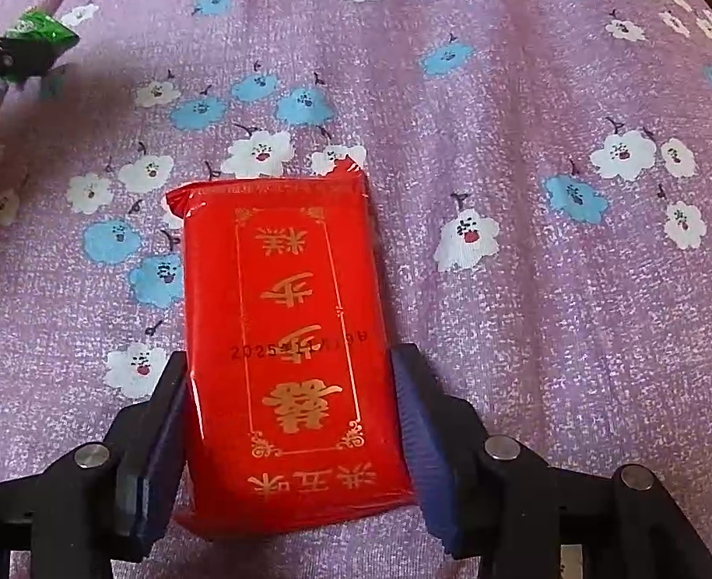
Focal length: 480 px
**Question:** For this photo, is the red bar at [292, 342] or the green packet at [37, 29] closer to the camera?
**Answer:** red bar

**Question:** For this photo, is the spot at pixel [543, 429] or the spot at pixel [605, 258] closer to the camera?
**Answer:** spot at pixel [543, 429]

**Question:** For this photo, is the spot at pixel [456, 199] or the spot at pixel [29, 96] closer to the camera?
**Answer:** spot at pixel [456, 199]

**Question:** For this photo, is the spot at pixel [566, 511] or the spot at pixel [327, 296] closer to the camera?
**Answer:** spot at pixel [566, 511]

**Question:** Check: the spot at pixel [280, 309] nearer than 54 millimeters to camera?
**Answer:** No

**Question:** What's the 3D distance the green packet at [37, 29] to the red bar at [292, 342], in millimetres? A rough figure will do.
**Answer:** 209

